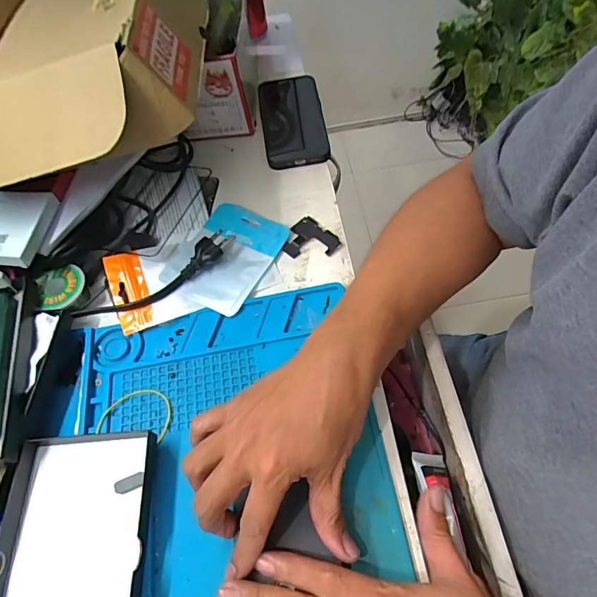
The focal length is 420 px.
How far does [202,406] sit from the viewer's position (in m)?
0.37

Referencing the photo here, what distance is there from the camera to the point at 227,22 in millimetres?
600

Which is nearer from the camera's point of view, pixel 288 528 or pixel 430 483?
pixel 288 528

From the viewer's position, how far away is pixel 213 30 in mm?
593

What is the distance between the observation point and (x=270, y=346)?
1.269 ft

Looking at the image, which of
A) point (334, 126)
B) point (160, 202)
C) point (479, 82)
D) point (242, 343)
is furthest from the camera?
point (334, 126)

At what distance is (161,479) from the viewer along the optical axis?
330mm

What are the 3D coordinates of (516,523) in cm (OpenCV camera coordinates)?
(16.5, 17.0, 29.5)

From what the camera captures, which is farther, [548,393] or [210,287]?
[210,287]

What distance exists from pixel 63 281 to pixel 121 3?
245mm

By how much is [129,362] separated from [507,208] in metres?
0.35

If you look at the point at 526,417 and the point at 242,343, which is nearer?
the point at 526,417

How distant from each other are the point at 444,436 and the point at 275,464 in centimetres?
18.8

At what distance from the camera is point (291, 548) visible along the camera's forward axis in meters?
0.29

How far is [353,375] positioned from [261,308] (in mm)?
153

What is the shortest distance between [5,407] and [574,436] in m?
0.42

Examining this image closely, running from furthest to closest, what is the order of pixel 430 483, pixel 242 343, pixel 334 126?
pixel 334 126
pixel 242 343
pixel 430 483

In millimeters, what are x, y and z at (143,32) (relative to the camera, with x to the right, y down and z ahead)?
(-122, -209, 367)

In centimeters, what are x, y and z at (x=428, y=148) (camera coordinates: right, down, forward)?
(47.8, -54.0, 157.3)

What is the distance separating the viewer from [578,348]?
24.3 cm

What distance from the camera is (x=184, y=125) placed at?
379mm

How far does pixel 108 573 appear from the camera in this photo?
0.995 feet

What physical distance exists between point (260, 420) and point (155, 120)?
10.16 inches
